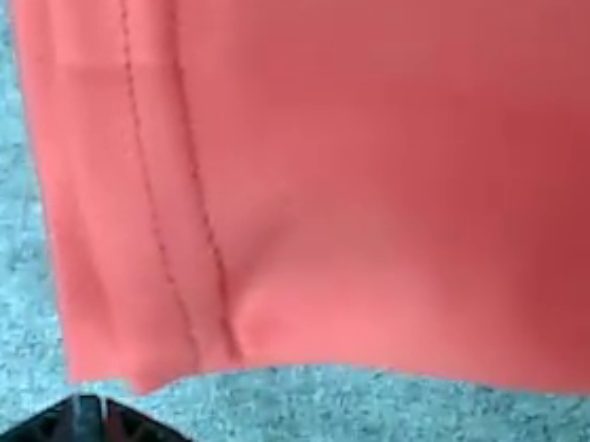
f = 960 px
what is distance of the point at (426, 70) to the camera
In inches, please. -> 6 inches.
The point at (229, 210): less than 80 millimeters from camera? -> No.
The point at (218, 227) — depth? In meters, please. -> 0.15 meters.
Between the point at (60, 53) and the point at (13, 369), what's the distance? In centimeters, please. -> 6 centimeters.
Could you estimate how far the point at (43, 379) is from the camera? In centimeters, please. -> 17 centimeters.
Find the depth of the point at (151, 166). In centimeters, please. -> 15 centimeters.
